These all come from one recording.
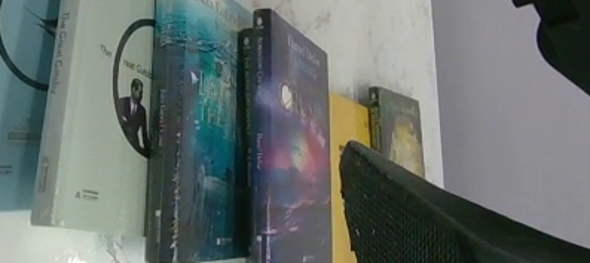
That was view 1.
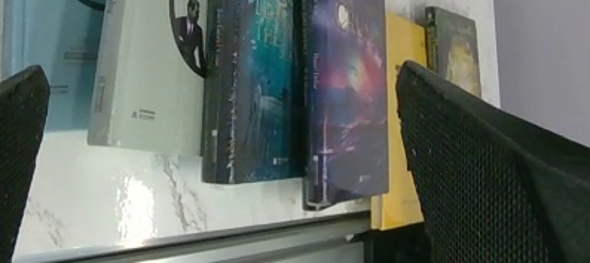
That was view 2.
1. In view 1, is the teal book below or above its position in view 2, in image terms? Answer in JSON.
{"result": "below"}
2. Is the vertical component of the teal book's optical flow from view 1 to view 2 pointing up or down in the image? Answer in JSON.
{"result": "up"}
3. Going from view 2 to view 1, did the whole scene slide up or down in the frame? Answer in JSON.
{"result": "down"}
